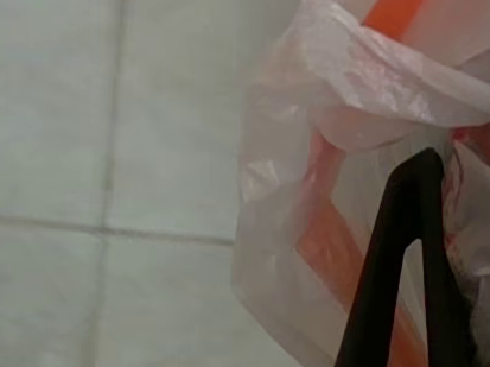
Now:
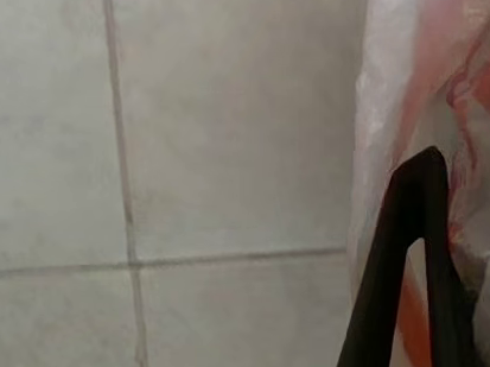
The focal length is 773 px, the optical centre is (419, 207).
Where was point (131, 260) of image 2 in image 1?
[100, 226]
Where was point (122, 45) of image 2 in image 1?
[130, 18]
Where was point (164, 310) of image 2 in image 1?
[123, 278]
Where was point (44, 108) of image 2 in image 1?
[40, 65]
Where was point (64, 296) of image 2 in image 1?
[27, 248]
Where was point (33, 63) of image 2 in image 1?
[38, 19]
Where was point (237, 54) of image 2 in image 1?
[241, 47]
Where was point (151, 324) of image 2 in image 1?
[107, 289]
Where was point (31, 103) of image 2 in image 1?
[28, 58]
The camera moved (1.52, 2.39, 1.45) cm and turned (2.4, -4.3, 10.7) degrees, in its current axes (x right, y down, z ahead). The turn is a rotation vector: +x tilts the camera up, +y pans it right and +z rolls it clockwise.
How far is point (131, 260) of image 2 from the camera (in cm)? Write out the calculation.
Same point in image 1: (100, 226)
Lens distortion: small
With the camera's turn undone = (100, 226) rotated by (-2.4, 4.3, -10.7) degrees = (176, 310)
Disparity in y = 310 - 260 = 50 px
Pixels from centre = 310 - 207 = 103 px
Depth = (focal length * move down - pixels from centre * move ahead) / disparity = (773 * 2.39 - 103 * 1.45) / 50 = (1847.47 - 149.35) / 50 = 1698.12 / 50 = 34.0 cm
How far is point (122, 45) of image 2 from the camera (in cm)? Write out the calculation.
Same point in image 1: (130, 18)
Lens distortion: small
With the camera's turn undone = (130, 18) rotated by (-2.4, 4.3, -10.7) degrees = (170, 106)
Disparity in y = 106 - 45 = 61 px
Pixels from centre = 106 - 207 = -101 px
Depth = (focal length * move down - pixels from centre * move ahead) / disparity = (773 * 2.39 - (-101) * 1.45) / 61 = (1847.47 - (-146.45)) / 61 = 1993.92 / 61 = 32.7 cm
